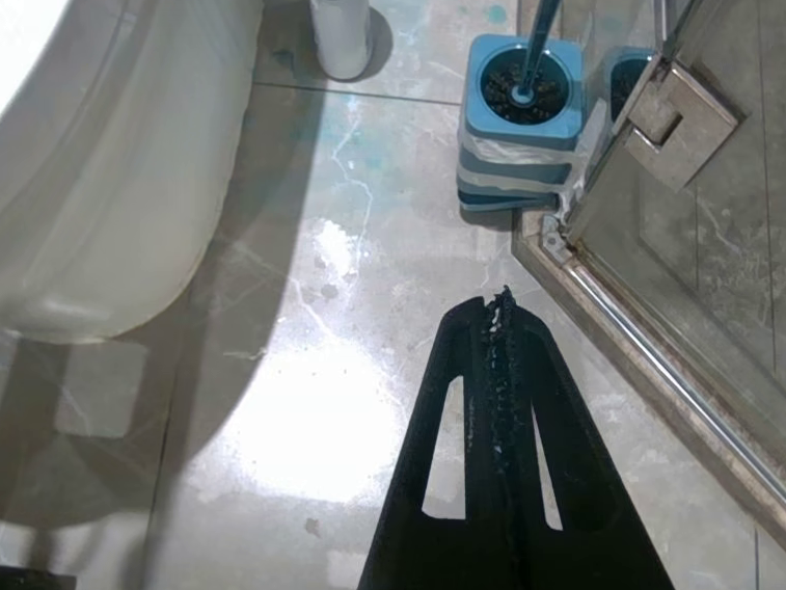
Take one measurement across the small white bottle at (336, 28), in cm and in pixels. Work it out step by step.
Actual size ≈ 5.8 cm
Edges: (314, 31), (368, 25)
Size in the image = sqrt((368 - 314)^2 + (31 - 25)^2) = 54 px
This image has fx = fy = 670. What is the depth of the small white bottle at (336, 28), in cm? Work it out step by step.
Depth = focal length * actual size / size in the image = 670 * 5.8 / 54 = 72.0 cm
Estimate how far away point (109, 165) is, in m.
0.410
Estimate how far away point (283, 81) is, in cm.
76.8
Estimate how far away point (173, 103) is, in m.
0.468
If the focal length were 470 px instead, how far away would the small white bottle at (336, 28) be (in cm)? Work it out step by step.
Depth = focal length * actual size / size in the image = 470 * 5.8 / 54 = 50.5 cm
